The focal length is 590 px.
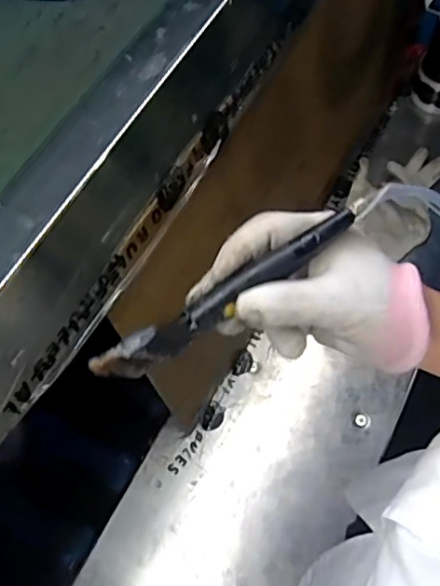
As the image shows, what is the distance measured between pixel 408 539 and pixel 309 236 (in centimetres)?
16.5

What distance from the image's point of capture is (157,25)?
0.389 metres

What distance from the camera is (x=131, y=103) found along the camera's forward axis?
35.6 cm

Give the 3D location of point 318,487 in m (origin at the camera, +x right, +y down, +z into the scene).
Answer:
(0.109, 0.211, 0.642)

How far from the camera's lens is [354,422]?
674 mm

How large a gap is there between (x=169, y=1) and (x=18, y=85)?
117 mm

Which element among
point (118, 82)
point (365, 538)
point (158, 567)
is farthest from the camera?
point (158, 567)

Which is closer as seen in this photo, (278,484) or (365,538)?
(365,538)

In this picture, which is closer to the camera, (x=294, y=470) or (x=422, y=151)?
(x=294, y=470)

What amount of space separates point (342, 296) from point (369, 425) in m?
0.410

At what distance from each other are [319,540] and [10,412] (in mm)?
392

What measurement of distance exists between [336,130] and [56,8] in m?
0.473

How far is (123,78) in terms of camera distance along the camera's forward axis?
36.7 centimetres

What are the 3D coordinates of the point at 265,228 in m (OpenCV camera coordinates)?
(0.025, -0.034, 0.309)

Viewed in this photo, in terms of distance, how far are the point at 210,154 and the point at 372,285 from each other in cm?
20.2

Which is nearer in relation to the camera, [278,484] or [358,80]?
[278,484]

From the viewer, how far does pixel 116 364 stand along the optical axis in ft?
0.923

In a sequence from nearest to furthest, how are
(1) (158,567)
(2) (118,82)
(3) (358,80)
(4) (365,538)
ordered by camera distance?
1. (2) (118,82)
2. (4) (365,538)
3. (1) (158,567)
4. (3) (358,80)

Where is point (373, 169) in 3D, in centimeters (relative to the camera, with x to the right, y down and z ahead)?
(22.2, -17.8, 82.4)

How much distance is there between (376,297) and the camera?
11.98 inches

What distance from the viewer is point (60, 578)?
667 mm

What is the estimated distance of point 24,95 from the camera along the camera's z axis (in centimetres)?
37.7

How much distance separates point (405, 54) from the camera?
88.6cm
